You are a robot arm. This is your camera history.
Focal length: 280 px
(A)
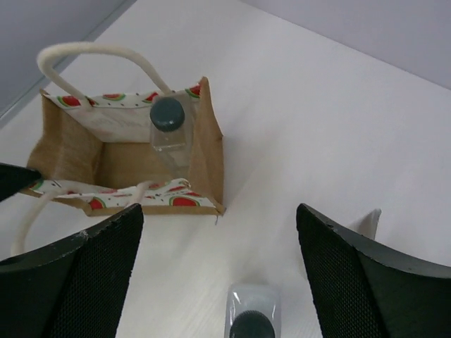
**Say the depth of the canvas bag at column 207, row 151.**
35.6 cm

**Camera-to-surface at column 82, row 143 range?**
39.7 cm

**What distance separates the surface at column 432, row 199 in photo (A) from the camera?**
40.3 cm

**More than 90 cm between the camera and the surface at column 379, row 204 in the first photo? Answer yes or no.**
No

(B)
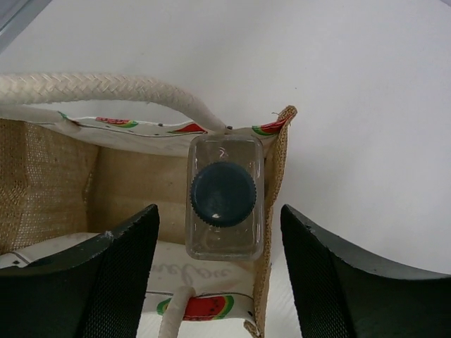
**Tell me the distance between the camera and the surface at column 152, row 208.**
13.4 cm

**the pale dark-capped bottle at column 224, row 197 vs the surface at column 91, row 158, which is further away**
The surface at column 91, row 158

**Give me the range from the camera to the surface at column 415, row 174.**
31.2 cm

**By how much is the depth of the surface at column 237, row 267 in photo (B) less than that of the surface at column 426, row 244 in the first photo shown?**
14.5 cm

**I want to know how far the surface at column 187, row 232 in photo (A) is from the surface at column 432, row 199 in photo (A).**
36.7 cm

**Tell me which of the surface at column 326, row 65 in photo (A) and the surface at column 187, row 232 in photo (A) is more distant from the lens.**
The surface at column 326, row 65 in photo (A)

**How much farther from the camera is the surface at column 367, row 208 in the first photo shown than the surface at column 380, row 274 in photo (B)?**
34.6 cm

